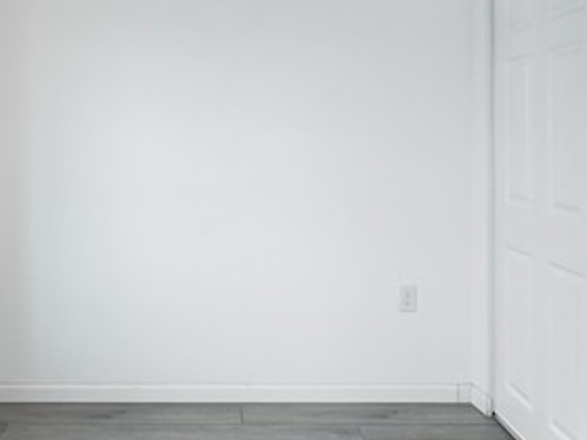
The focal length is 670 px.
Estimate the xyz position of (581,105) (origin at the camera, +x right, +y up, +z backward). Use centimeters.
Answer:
(97, 40, -238)

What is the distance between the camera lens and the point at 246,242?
10.8 feet

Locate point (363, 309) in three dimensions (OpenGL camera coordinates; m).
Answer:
(0.32, -0.42, -3.38)

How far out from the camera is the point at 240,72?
3.16 meters

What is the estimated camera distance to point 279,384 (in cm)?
338

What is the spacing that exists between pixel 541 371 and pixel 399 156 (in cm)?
111

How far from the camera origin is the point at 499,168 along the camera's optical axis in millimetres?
3107

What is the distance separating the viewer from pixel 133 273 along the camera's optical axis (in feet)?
10.6

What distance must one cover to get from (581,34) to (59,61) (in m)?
2.23

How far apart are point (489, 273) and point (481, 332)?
0.30m

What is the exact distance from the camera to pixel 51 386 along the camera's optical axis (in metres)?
3.24

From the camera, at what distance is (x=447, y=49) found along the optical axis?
129 inches

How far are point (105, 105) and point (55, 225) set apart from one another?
0.63 metres

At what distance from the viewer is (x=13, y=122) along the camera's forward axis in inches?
121

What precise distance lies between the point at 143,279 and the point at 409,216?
133cm

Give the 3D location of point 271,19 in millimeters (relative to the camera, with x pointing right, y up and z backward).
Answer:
(-111, 975, -3150)

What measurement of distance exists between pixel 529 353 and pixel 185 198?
1616 mm

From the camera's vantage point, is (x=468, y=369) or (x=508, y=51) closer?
(x=508, y=51)

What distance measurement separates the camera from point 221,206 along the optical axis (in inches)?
127
